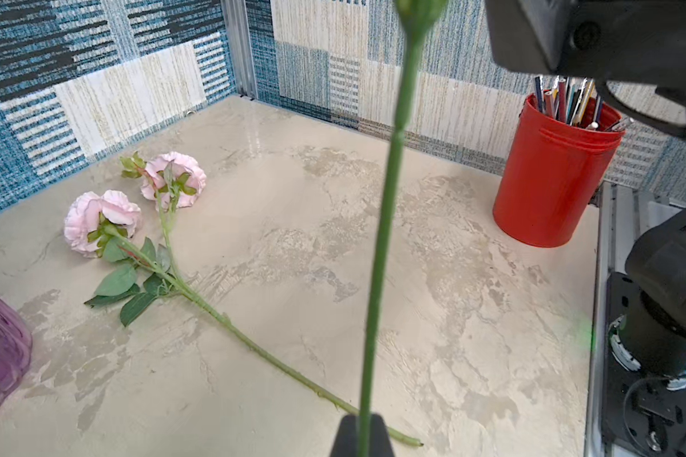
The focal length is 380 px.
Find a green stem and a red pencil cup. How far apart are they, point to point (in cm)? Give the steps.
Green stem: pixel (127, 246), depth ≈ 43.6 cm
Red pencil cup: pixel (558, 160), depth ≈ 42.7 cm
Offset in the image plane ≈ 49.2 cm
Depth offset = 43.6 - 42.7 = 0.9 cm
Distance = √(offset in the image plane² + depth offset²) = √(49.2² + 0.9²) = 49.2 cm
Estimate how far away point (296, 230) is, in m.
0.509
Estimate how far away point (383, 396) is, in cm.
34.3
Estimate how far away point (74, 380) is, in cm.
34.4
